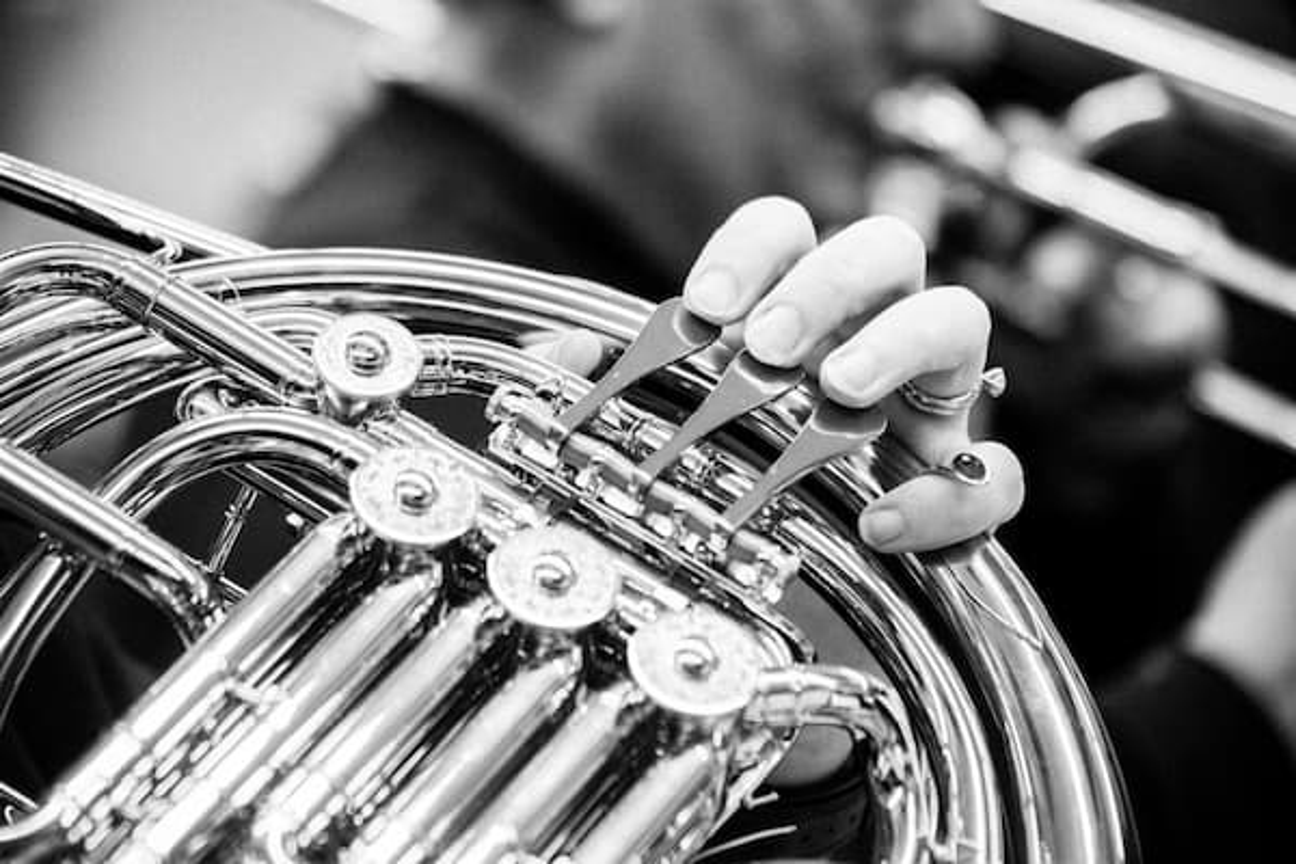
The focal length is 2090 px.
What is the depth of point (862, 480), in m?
0.610
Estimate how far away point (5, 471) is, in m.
0.542
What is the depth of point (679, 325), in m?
0.591
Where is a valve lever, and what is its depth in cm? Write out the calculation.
Position in the image: (644, 359)
Endpoints: (558, 428), (696, 316)
Size in pixels = √((696 - 558)² + (428 - 316)²) = 178 px
Actual size ≈ 5.0 cm
Depth = focal length × actual size / size in pixels = 2090 × 5.0 / 178 = 58.7 cm
